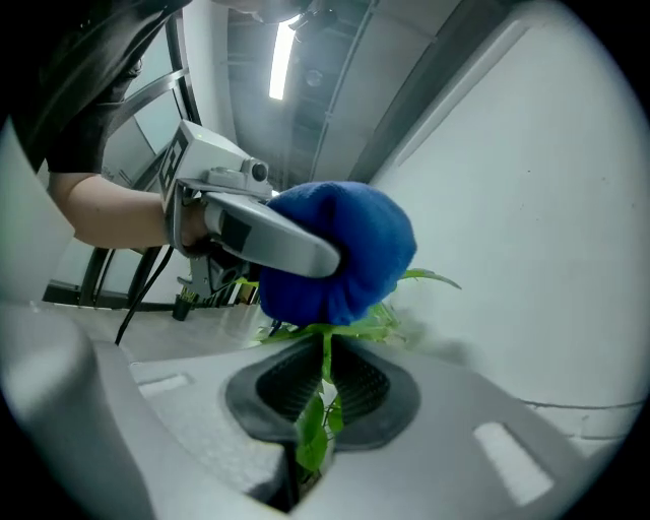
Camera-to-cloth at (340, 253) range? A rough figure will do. About 105 millimetres.
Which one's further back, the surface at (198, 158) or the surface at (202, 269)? That would be the surface at (202, 269).
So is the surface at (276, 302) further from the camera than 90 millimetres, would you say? yes
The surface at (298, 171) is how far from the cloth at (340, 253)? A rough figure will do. ~3116 millimetres
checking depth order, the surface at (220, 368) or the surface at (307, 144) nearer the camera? The surface at (220, 368) is closest.
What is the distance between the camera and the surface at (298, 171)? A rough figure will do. It's roughly 2672 millimetres from the lens.
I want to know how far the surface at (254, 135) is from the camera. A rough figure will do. 2109 millimetres or so.
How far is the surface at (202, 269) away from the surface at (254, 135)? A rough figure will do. My estimate is 3155 millimetres.
